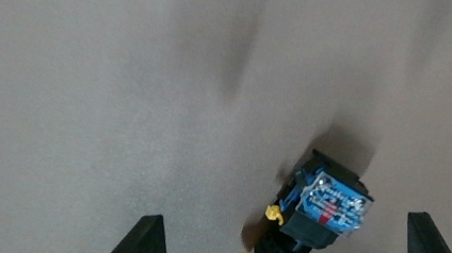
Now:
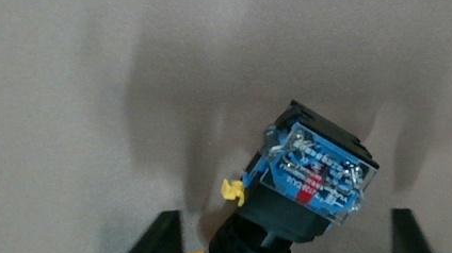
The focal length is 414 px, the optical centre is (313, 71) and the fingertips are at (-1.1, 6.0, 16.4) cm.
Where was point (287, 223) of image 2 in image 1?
[311, 237]
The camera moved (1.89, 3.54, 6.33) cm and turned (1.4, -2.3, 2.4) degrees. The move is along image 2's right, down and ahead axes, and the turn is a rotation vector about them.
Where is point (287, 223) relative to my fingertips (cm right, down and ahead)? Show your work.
Same point in image 1: (311, 237)
Lens distortion: small
With the camera's turn undone = (311, 237) rotated by (-1.4, 2.3, -2.4) degrees = (335, 249)
Parallax in x = 335 - 287 = 48 px
Pixels from centre = 335 - 313 = 22 px
Depth = (focal length * move right - pixels from centre * move ahead) / parallax = (414 * 1.89 - 22 * 6.33) / 48 = (782.46 - 139.26) / 48 = 643.2 / 48 = 13.4 cm
Right of the camera = (x - centre x) * depth / focal length = (287 - 313) * 13.4 / 414 = -0.8 cm
Down from the camera = (y - centre y) * depth / focal length = (223 - 71) * 13.4 / 414 = 4.9 cm
From the fingertips = (right, down, depth) - fingertips = (-0.8, 4.9, 13.4) - (-1.1, 6.0, 16.4) = (0.3, -1.1, -3.0) cm
Is that point where the fingertips would close? maybe
